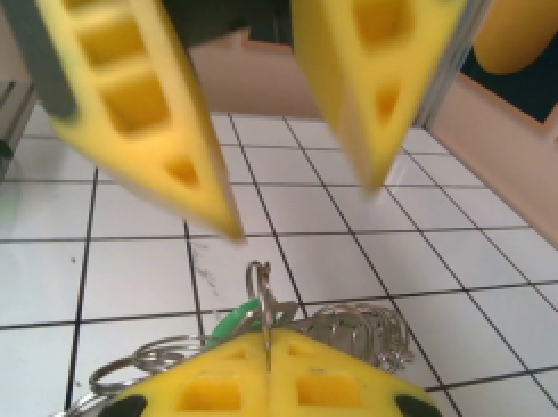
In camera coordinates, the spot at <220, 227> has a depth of 7.4 centimetres.
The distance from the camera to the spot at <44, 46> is 7.0 centimetres.
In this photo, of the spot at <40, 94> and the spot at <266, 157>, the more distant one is the spot at <266, 157>.
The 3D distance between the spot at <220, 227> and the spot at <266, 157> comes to 53.1 centimetres.
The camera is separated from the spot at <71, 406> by 27.0 centimetres.
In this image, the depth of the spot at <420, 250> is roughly 49.9 centimetres.
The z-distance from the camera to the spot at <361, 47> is 7.5 centimetres.
